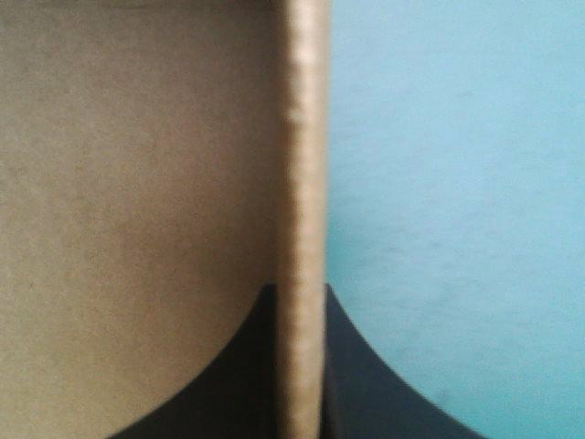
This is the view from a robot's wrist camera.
<question>30 centimetres: is pixel (352, 244) farther than that from the camera? (yes/no)</question>
<answer>No</answer>
<question>How far away from the viewer does pixel (562, 58) sit? Say it as you would aloud.</question>
<answer>Twenty-one centimetres</answer>
<question>the depth at pixel (350, 256)? Say it as you would aloud.</question>
<answer>Twenty-two centimetres</answer>
<question>What's the distance between pixel (562, 58) and pixel (474, 114)? Say it as you would aloud.</question>
<answer>Five centimetres</answer>
